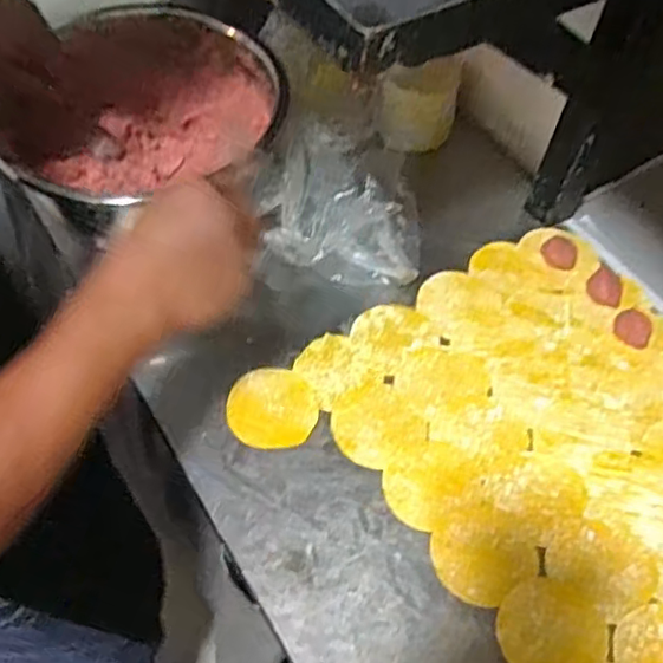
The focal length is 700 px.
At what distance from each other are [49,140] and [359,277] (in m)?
0.34

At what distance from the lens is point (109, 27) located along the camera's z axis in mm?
711

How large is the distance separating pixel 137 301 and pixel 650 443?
464 millimetres

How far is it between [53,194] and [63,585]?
461 millimetres

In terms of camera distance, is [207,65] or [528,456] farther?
[207,65]

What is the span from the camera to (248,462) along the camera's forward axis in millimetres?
598

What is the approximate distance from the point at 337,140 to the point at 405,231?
137mm

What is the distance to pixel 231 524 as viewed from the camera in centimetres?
56.1

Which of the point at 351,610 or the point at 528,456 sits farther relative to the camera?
the point at 528,456

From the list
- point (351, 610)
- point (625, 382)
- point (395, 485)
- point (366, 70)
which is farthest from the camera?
point (625, 382)

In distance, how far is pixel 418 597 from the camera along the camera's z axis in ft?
1.78

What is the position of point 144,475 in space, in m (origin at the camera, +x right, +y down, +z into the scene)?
(-0.305, 0.235, 1.107)

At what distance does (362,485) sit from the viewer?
59.7 cm

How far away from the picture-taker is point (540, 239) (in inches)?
30.23

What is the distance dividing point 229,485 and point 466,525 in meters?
0.20

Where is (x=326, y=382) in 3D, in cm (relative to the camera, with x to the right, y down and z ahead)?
(-0.5, 4.9, 65.2)

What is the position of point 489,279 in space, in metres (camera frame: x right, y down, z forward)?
(0.158, -0.049, 0.737)

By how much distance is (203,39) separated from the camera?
2.515 feet

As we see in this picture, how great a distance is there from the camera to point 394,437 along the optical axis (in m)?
0.63

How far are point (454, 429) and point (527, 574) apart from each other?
0.14m

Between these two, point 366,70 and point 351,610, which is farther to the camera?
point 351,610

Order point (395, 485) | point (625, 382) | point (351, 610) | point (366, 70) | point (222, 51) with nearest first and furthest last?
point (366, 70)
point (351, 610)
point (395, 485)
point (625, 382)
point (222, 51)

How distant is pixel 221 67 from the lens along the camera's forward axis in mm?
782
